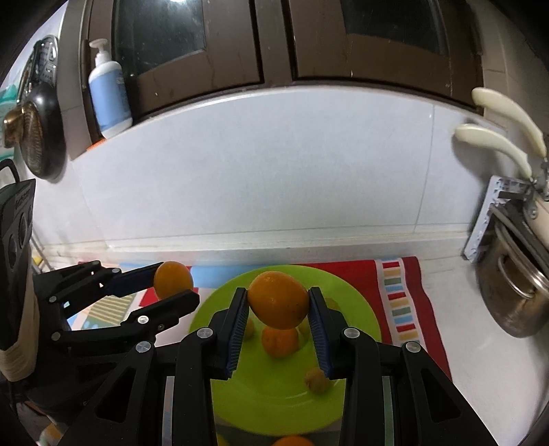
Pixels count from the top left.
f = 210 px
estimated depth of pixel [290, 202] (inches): 10.8
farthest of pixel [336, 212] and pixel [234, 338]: pixel [336, 212]
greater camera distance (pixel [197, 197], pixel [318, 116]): pixel [197, 197]
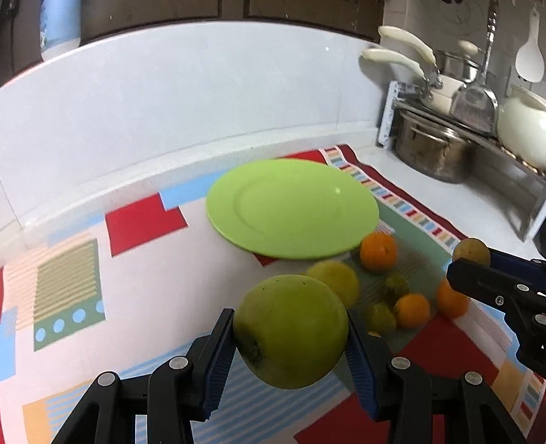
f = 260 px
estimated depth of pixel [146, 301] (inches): 8.6
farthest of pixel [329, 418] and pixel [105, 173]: pixel [105, 173]
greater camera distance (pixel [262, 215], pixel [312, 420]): pixel [262, 215]
